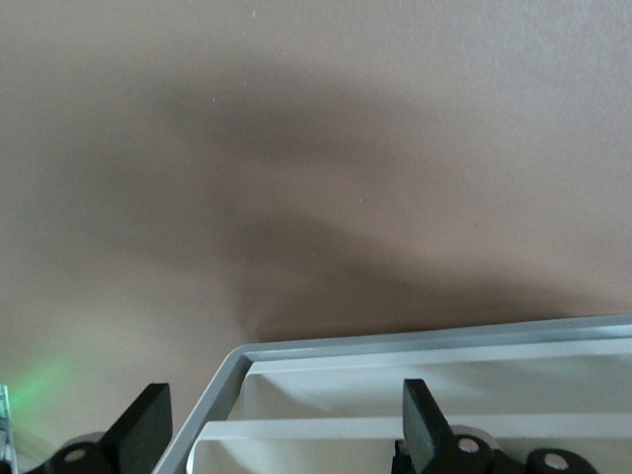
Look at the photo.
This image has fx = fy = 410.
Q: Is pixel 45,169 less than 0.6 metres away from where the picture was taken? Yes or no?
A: Yes
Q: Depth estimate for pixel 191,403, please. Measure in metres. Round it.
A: About 0.36 metres
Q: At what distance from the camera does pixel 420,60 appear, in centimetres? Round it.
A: About 20 centimetres
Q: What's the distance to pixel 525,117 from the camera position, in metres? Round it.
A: About 0.20 metres
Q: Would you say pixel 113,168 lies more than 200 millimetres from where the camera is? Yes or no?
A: Yes
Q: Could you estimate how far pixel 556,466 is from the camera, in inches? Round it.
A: About 4 inches
